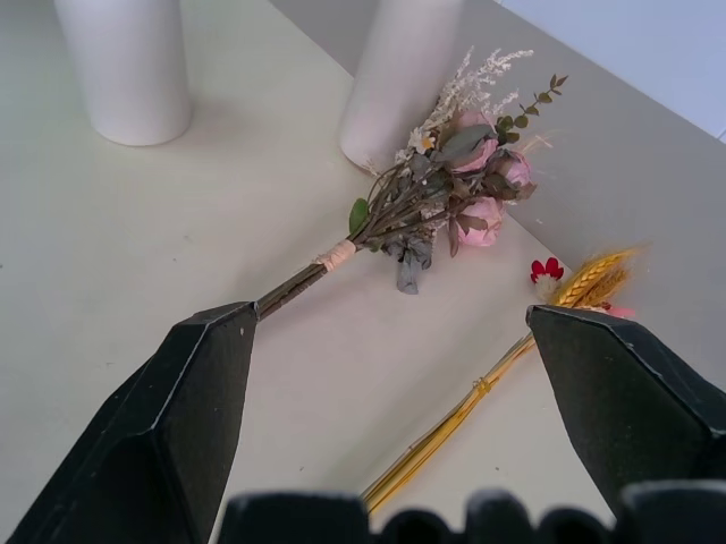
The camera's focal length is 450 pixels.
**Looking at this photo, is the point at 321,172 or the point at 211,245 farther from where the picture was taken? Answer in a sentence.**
Between the point at 321,172 and the point at 211,245, the one lying at greater depth is the point at 321,172.

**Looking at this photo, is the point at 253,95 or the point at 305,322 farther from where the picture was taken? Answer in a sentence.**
Between the point at 253,95 and the point at 305,322, the one lying at greater depth is the point at 253,95.

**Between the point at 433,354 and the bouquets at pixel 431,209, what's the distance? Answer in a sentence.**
The direct distance between the point at 433,354 and the bouquets at pixel 431,209 works out to 97 mm.

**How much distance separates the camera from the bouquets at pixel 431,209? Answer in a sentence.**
Looking through the camera, the bouquets at pixel 431,209 is about 304 mm away.

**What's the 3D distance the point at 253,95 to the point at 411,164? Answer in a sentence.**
As the crow flies, the point at 253,95 to the point at 411,164 is 209 mm.

